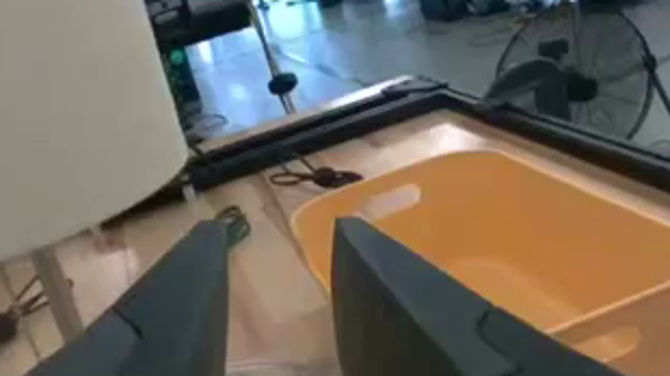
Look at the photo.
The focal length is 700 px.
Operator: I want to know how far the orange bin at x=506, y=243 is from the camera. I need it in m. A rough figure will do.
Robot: 0.48 m.
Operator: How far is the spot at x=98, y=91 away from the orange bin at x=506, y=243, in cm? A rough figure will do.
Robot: 31 cm.
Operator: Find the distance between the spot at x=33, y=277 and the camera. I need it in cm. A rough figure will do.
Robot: 65 cm.
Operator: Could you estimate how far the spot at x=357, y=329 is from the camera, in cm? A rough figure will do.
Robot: 9 cm.
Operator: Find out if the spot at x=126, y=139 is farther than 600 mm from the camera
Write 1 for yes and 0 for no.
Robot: 0
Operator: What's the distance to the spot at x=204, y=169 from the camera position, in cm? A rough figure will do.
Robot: 77 cm.
